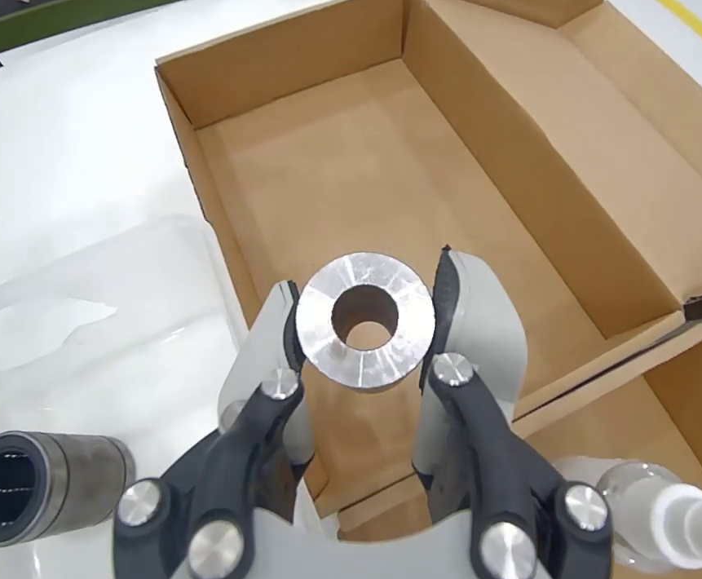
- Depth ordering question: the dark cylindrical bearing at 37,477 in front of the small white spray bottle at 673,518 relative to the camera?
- No.
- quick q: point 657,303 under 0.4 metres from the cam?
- Yes.
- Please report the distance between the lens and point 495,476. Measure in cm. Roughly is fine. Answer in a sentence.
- Relative to the camera, point 495,476 sits at a depth of 7 centimetres.
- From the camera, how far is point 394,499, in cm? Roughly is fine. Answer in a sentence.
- The camera is separated from point 394,499 by 17 centimetres.
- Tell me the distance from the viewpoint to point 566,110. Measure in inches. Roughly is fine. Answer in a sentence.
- In this image, the depth of point 566,110 is roughly 10 inches.
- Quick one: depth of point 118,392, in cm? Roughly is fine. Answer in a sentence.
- The estimated depth of point 118,392 from the camera is 26 centimetres.
